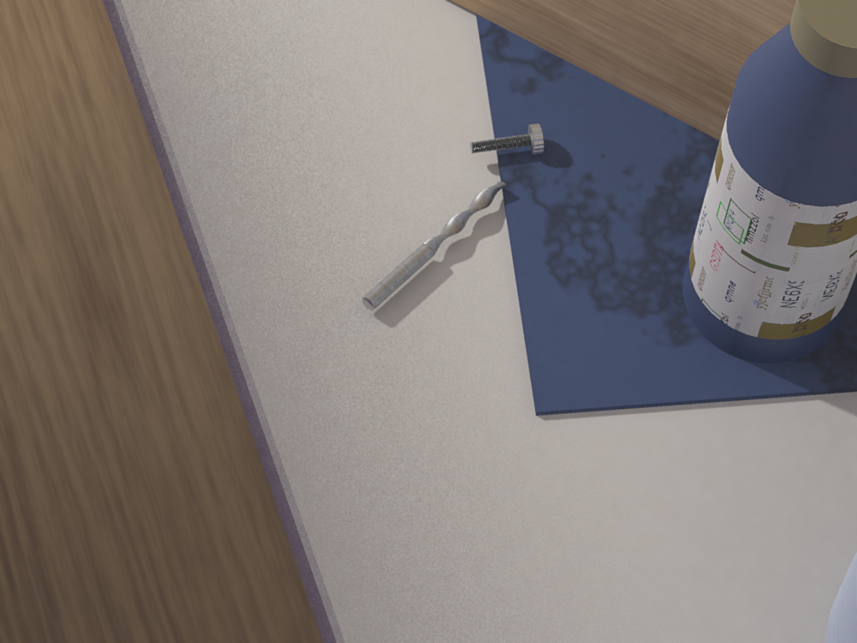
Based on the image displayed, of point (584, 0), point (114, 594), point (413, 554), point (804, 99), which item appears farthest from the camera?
point (114, 594)

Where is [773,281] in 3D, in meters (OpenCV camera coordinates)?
(0.100, -0.012, 0.757)

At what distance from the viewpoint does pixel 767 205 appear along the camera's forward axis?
72.8 cm

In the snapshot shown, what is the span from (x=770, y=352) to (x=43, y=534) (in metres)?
0.845

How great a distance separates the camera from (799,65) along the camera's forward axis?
69.3cm

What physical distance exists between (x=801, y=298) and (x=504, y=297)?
3.77 inches

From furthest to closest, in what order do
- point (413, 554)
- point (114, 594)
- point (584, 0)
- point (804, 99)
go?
point (114, 594) > point (584, 0) > point (413, 554) > point (804, 99)

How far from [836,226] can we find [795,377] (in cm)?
7.8

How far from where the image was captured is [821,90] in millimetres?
692

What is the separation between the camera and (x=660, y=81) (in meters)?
0.831

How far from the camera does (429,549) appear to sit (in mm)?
763

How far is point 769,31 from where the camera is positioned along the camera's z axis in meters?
0.783

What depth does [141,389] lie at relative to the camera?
5.288 ft

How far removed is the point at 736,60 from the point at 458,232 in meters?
0.101

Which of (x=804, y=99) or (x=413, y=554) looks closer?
(x=804, y=99)

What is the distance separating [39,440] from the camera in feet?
5.218

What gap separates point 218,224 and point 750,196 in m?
0.177

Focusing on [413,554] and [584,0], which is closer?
[413,554]

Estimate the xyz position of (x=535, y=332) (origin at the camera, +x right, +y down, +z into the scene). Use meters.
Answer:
(0.033, 0.003, 0.799)

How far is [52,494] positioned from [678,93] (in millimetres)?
821

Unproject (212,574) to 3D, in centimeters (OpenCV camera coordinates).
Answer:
(-12.8, 15.0, 155.2)

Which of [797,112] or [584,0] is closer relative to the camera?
[797,112]

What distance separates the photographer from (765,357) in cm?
79.5
